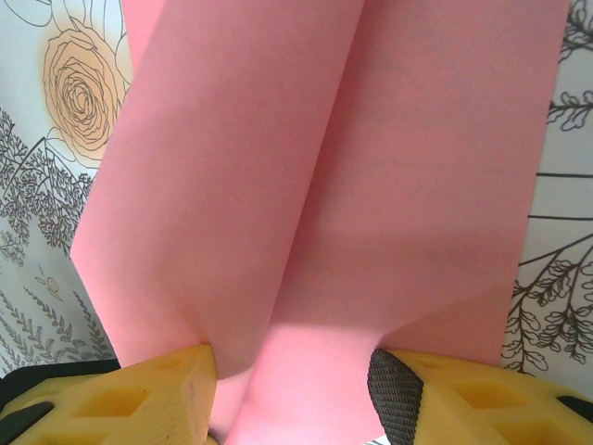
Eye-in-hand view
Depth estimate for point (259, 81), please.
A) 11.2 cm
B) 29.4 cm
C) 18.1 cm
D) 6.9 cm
D
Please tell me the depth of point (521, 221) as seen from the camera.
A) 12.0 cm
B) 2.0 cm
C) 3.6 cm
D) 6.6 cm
D
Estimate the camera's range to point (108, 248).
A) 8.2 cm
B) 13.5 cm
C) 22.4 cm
A
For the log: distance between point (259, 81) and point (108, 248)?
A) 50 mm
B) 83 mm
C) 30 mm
A
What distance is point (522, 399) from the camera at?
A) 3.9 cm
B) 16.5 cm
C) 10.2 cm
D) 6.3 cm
D
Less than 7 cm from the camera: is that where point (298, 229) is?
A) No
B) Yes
A
